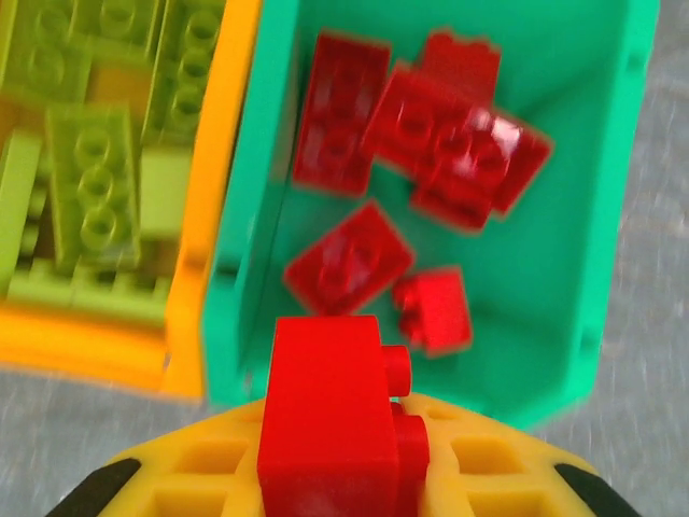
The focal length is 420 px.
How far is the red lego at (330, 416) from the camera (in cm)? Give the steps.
Physical span ≈ 2.5 cm
Edges: (264, 416), (419, 416)
Apparent span = 419 − 264 = 155 px
Depth = focal length × physical span / apparent span = 420 × 2.5 / 155 = 6.8 cm
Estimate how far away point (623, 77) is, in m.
0.133
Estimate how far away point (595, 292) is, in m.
0.132
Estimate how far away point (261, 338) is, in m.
0.181
